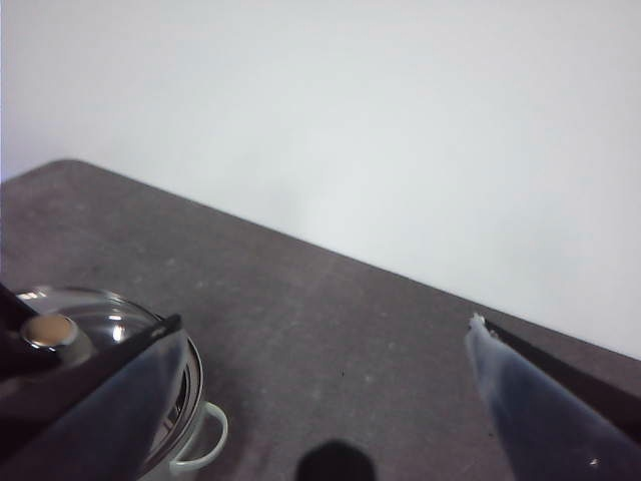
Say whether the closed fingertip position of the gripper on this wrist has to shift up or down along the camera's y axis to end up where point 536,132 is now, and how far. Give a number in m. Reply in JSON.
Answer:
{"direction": "up", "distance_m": 0.186}

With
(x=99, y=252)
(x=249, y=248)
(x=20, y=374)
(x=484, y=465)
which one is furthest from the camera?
(x=249, y=248)

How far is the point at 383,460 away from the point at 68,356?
0.393 metres

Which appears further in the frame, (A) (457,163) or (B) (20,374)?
(A) (457,163)

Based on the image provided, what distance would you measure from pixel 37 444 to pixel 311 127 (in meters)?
0.775

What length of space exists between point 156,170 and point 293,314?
47.0cm

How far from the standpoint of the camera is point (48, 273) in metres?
0.739

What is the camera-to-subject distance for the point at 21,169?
1.112 m

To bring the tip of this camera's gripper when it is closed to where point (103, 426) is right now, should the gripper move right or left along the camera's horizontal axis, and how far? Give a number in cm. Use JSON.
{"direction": "left", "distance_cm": 4.4}

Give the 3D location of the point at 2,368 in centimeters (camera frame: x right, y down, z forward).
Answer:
(-27.1, 10.8, 37.6)

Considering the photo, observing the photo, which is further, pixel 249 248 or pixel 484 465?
pixel 249 248

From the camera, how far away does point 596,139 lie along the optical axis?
659 millimetres

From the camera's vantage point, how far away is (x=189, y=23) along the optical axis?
2.587 ft

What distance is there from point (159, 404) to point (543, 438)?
0.288 ft

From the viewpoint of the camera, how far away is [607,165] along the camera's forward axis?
67.2 cm

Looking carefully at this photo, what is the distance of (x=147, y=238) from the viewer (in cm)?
85.8

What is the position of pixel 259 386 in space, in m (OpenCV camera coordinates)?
(-0.097, 0.208, 0.640)

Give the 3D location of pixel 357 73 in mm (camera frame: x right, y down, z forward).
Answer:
(46, -269, 735)

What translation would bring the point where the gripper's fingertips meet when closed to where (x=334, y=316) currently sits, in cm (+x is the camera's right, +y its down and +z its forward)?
(1.0, 10.7, 64.4)

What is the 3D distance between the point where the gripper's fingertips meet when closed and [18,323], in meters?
0.397

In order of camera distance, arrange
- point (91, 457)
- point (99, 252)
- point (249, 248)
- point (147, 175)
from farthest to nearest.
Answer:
point (147, 175) → point (249, 248) → point (99, 252) → point (91, 457)

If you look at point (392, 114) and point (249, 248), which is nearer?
point (392, 114)

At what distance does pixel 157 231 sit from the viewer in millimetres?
881

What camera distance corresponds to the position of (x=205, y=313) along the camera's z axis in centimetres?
73.2

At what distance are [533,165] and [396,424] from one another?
0.443 meters

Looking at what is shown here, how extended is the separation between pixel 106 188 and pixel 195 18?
0.412 metres

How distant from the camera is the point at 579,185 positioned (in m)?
0.700
